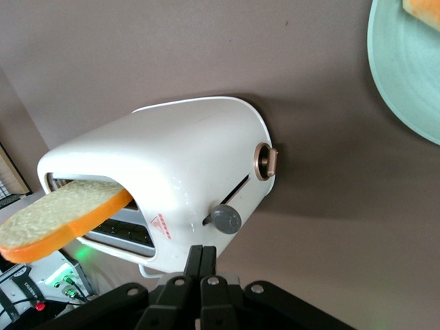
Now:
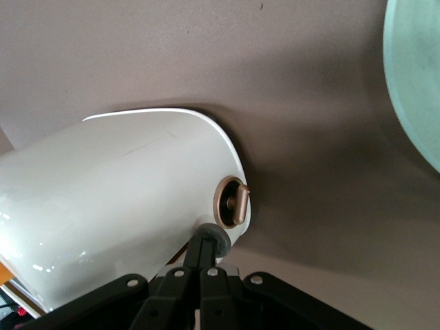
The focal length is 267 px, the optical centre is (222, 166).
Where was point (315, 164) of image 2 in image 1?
[324, 133]
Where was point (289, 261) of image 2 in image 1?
[303, 216]
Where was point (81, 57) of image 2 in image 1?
[134, 61]
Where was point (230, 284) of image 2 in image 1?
on the gripper
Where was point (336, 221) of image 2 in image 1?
[340, 176]
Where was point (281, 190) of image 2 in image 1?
[298, 156]
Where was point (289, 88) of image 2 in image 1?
[305, 78]
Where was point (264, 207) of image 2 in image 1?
[284, 172]
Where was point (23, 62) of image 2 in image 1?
[75, 67]
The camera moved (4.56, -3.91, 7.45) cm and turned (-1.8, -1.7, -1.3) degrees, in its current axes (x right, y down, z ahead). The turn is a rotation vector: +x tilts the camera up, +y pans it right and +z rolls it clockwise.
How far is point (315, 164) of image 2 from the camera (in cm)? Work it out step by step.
In image 1: (324, 133)
Lens distortion: small
Without the rotation = (324, 133) rotated by (1.8, 1.7, 1.3) degrees = (334, 126)
Disparity in y = 126 − 164 = -38 px
Pixels from centre = 126 − 166 = -40 px
Depth = (focal length × move down − pixels from centre × move ahead) / disparity = (267 × (-3.91) − (-40) × 7.45) / (-38) = (-1043.97 − (-298)) / (-38) = -745.97 / (-38) = 19.6 cm
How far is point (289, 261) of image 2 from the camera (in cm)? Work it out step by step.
In image 1: (303, 216)
Lens distortion: small
Without the rotation = (303, 216) rotated by (1.8, 1.7, 1.3) degrees = (310, 210)
Disparity in y = 210 − 261 = -51 px
Pixels from centre = 210 − 166 = 44 px
Depth = (focal length × move down − pixels from centre × move ahead) / disparity = (267 × (-3.91) − 44 × 7.45) / (-51) = (-1043.97 − 327.8) / (-51) = -1371.77 / (-51) = 26.9 cm
